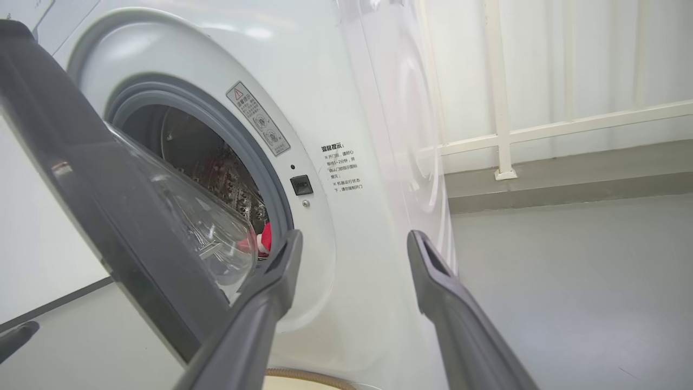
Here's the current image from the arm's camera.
Which is nearer to the camera, would you say: the white washing machine at (x=336, y=108) or the white railing at (x=541, y=129)?
A. the white washing machine
B. the white railing
A.
Relative to the camera, is the door at (x=97, y=179) nearer than the spot at pixel (x=571, y=376)?
A. No
B. Yes
B.
Compute the norm of the vector from the white railing at (x=541, y=129) to the white washing machine at (x=336, y=108).
A. 913 mm
B. 1332 mm
A.
Check which of the spot at pixel (x=302, y=105) and the spot at pixel (x=146, y=350) is farther from the camera.
A. the spot at pixel (x=302, y=105)
B. the spot at pixel (x=146, y=350)
B.
The spot at pixel (x=346, y=274): less than 500 mm from camera?
A. No
B. Yes
B.
Of the spot at pixel (x=341, y=200) and the spot at pixel (x=635, y=281), which is a longer way from the camera?
A. the spot at pixel (x=635, y=281)
B. the spot at pixel (x=341, y=200)
A.
How far is the spot at pixel (x=468, y=192) from me, looking through this camera?
A. 946 mm
B. 2442 mm
C. 1520 mm
A.
Give an estimate of the distance between the spot at pixel (x=146, y=350) and the door at (x=97, y=179).
A. 614 mm
B. 1028 mm
B.
